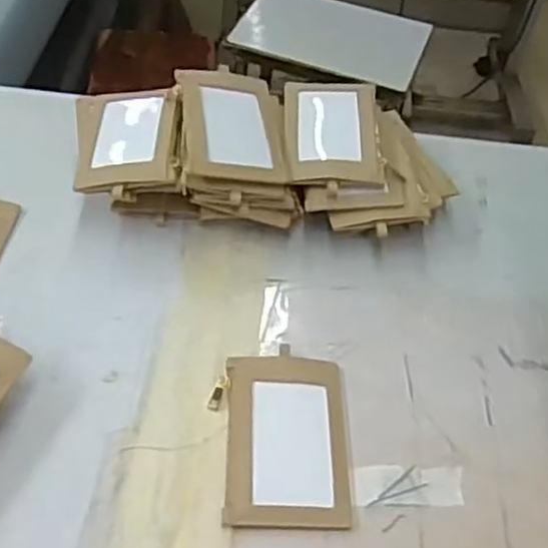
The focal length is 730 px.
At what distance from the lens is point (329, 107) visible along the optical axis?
57.0 cm

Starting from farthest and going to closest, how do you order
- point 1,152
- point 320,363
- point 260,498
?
1. point 1,152
2. point 320,363
3. point 260,498

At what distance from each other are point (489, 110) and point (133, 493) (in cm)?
152.5

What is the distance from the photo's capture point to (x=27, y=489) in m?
0.424

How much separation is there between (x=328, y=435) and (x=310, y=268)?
0.455 feet

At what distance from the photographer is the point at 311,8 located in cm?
125.4

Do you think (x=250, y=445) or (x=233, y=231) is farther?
(x=233, y=231)

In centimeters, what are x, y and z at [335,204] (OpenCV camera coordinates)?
(4.5, -5.1, 53.4)

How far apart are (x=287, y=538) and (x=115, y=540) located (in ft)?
0.313

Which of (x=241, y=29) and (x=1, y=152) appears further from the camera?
(x=241, y=29)

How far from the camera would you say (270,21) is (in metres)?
1.225

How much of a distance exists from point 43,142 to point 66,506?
0.998 ft

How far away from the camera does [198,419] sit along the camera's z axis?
45.9 centimetres

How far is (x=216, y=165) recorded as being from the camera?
508 millimetres

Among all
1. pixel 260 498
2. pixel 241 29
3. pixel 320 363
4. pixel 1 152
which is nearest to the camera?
pixel 260 498

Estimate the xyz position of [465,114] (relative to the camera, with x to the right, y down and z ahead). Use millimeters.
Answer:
(458, -381, 1743)

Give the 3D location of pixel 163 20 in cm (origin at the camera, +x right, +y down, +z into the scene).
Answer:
(-24.8, -57.0, 163.5)

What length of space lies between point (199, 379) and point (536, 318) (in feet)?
0.801

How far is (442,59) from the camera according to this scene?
72.78 inches

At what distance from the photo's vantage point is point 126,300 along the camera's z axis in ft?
1.692

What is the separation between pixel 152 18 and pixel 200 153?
1.188 metres

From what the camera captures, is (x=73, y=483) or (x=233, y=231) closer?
(x=73, y=483)

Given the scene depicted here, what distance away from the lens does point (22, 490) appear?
424mm
